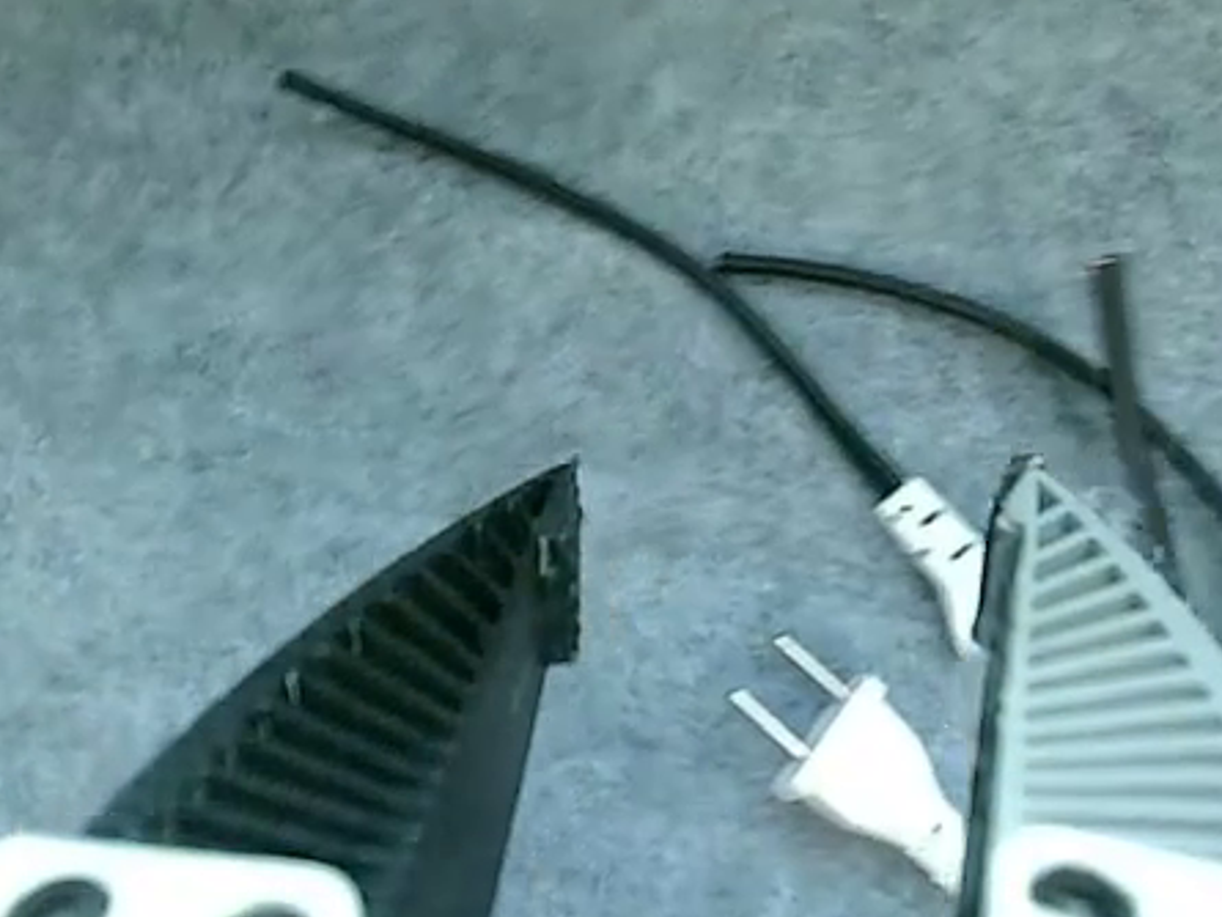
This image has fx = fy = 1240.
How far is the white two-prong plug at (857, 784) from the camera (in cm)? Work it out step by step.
True size ~ 2.2 cm
Edge pixels: (815, 808), (923, 748)
Size in pixels = sqrt((923 - 815)**2 + (808 - 748)**2) = 124 px
Distance from the camera = focal length * true size / size in pixels = 1240 * 2.2 / 124 = 22.0 cm
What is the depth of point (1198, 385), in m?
0.208
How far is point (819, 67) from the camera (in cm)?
21.8
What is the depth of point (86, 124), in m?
0.241
